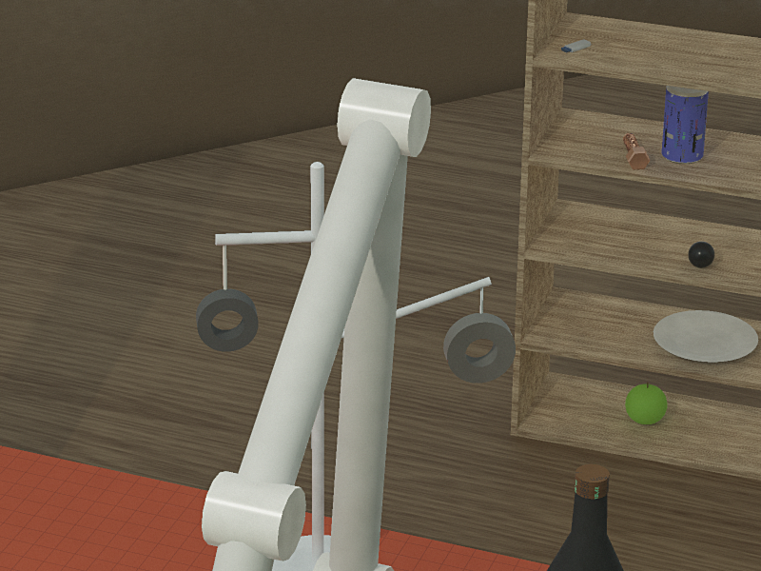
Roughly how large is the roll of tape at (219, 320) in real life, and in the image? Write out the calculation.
Real span ≈ 5.8 cm
Opposite edges: (196, 324), (257, 315)
Span in the image = √((257 − 196)² + (324 − 315)²) = 62 px
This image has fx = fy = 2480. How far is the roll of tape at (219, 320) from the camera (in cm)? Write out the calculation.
Distance = focal length × real span ÷ span in the image = 2480 × 5.8 ÷ 62 = 232.0 cm
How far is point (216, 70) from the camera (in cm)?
505.9
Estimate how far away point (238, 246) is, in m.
4.758
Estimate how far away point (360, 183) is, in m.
2.011
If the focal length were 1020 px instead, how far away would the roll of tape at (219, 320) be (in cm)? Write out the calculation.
Distance = focal length × real span ÷ span in the image = 1020 × 5.8 ÷ 62 = 95.4 cm
